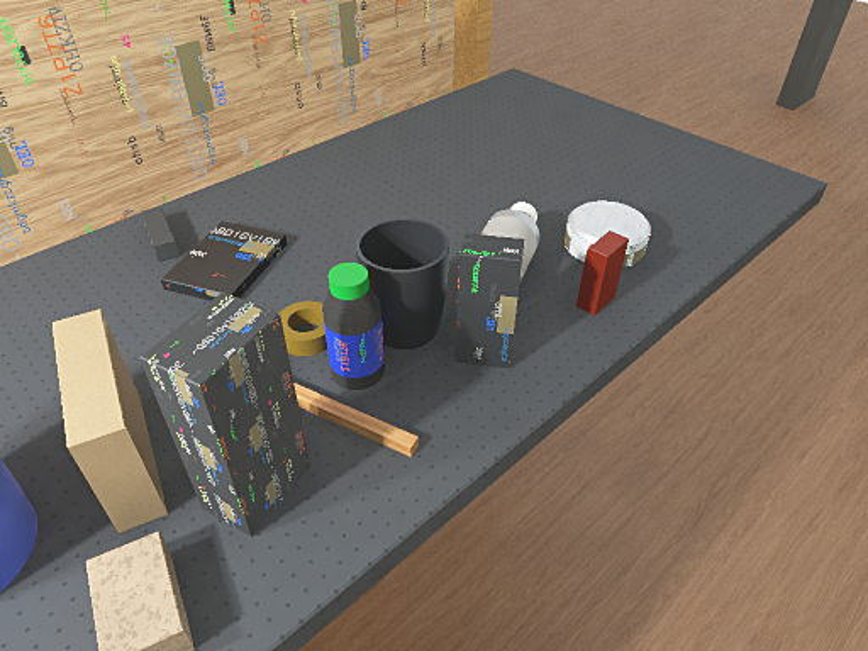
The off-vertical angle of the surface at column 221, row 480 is 0°.
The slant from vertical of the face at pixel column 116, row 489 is 0°.
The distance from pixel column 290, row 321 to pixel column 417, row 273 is 5.7 inches.
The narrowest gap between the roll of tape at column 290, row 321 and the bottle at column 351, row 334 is 0.6 inches.
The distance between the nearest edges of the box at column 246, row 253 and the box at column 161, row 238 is 0.7 inches.
